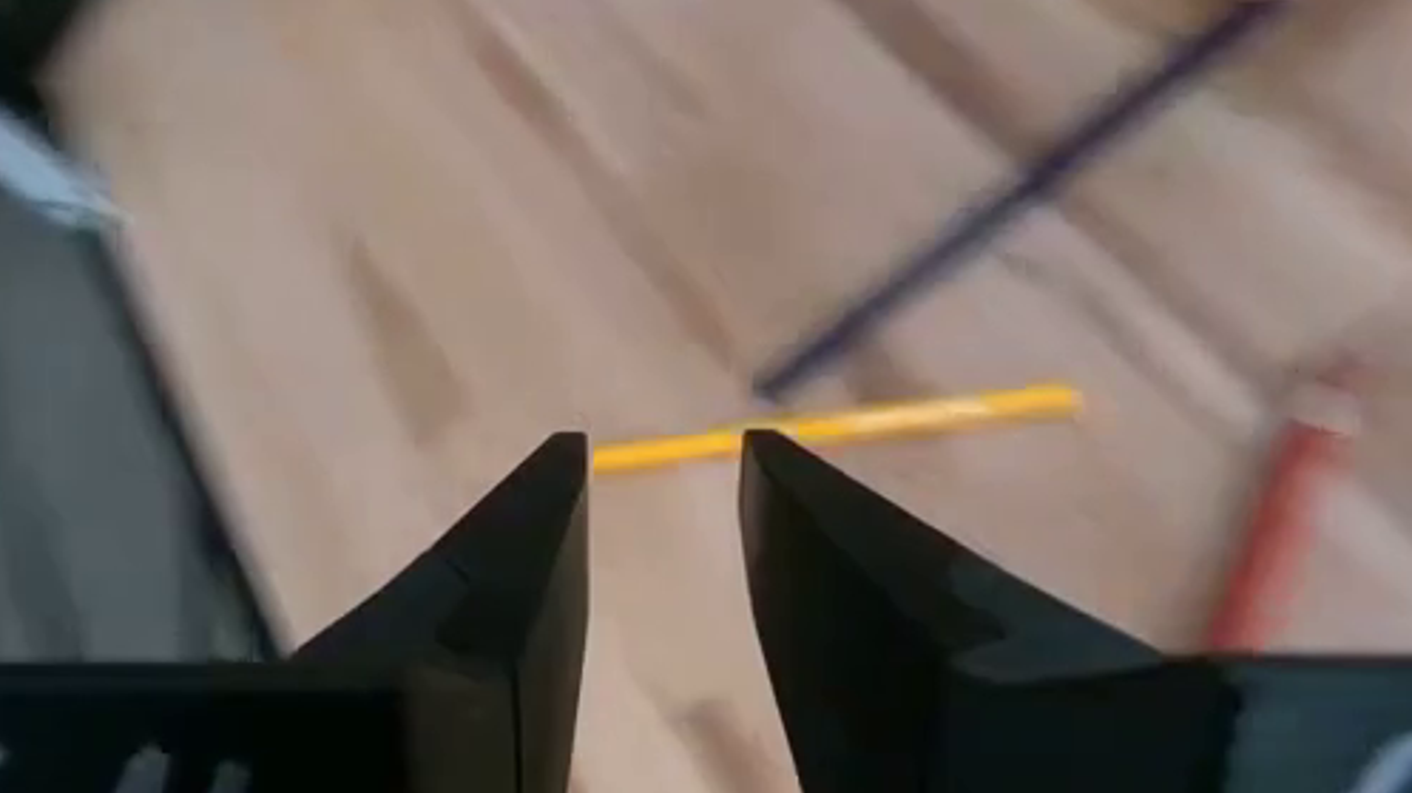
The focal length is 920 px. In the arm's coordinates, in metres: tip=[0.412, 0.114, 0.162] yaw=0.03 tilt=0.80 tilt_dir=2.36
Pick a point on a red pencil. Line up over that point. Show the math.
Red pencil: pixel (1319, 427)
Spot straight below the gripper: (987, 476)
Offset right in the image ≈ 0.070 m
Offset up in the image ≈ 0.011 m
Image right, in the arm's axes = (cos(yaw), sin(yaw)) = (cos(0.03), sin(0.03)) = (1.000, 0.030)
Image up, in the arm's axes = (-sin(yaw), cos(yaw)) = (-0.030, 1.000)
Move = offset right · image right + offset up · image up = 0.070 · (1.000, 0.030) + 0.011 · (-0.030, 1.000) = (0.070, 0.013) m
Goal = tip + move = (0.412, 0.114) + (0.070, 0.013) = (0.482, 0.127) m
Distance to move = √(0.070² + 0.013²) = 0.071 m
Lined up before the move (within 0.02 m)? 0.071 ≥ 0.02, so no
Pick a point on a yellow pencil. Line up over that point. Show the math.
Yellow pencil: pixel (890, 422)
Spot straight below the gripper: (987, 476)
Offset right in the image ≈ -0.025 m
Offset up in the image ≈ 0.016 m
Image right, in the arm's axes = (cos(yaw), sin(yaw)) = (cos(0.03), sin(0.03)) = (1.000, 0.030)
Image up, in the arm's axes = (-sin(yaw), cos(yaw)) = (-0.030, 1.000)
Move = offset right · image right + offset up · image up = -0.025 · (1.000, 0.030) + 0.016 · (-0.030, 1.000) = (-0.025, 0.015) m
Goal = tip + move = (0.412, 0.114) + (-0.025, 0.015) = (0.387, 0.129) m
Distance to move = √((-0.025)² + 0.015²) = 0.029 m
Lined up before the move (within 0.02 m)? 0.029 ≥ 0.02, so no
